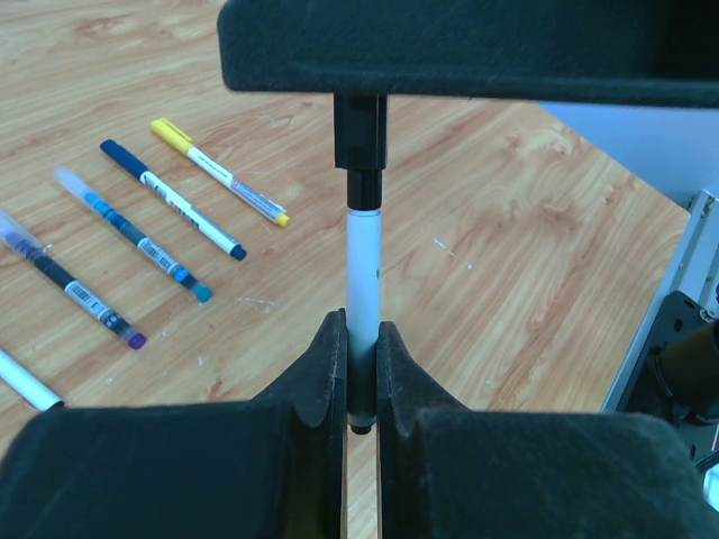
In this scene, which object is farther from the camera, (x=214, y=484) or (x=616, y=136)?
(x=616, y=136)

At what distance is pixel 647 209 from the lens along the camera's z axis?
0.49 meters

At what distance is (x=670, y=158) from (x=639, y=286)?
23.1 cm

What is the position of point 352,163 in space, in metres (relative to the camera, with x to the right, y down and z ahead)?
(-0.003, -0.026, 0.102)

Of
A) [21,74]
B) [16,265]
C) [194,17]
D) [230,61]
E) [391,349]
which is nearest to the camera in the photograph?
[230,61]

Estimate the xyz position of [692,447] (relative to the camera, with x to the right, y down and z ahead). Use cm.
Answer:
(24.3, 12.9, 32.2)

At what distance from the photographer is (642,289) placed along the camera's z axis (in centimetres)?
41.7

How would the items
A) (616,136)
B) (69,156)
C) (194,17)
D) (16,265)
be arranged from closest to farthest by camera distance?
(16,265) → (69,156) → (194,17) → (616,136)

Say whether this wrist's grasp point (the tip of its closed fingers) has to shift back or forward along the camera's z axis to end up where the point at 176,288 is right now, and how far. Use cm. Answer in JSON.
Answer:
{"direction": "forward", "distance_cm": 14.3}

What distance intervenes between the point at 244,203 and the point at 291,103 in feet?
0.45

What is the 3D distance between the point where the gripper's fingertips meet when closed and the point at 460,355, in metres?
0.19

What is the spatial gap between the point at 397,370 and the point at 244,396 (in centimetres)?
19.5

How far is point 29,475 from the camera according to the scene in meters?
0.03

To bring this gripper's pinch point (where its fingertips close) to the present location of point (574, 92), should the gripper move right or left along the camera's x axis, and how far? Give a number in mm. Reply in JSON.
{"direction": "right", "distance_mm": 32}

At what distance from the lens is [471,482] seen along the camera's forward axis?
0.03 meters

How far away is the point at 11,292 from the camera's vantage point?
262 mm

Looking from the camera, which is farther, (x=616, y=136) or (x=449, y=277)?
(x=616, y=136)

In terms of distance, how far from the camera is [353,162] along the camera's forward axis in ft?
0.33

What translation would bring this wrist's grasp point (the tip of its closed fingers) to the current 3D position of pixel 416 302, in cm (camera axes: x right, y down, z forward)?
(3.9, 0.4, 18.9)

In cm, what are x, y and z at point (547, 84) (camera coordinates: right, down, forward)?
(2.8, -2.9, 6.6)

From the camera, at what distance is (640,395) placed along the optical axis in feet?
1.10

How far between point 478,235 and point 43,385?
0.33 meters

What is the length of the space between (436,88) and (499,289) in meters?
0.32

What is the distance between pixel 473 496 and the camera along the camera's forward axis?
3.0 centimetres

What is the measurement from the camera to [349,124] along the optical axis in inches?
3.85

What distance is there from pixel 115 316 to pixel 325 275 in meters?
0.14

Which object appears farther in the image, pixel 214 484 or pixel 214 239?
pixel 214 239
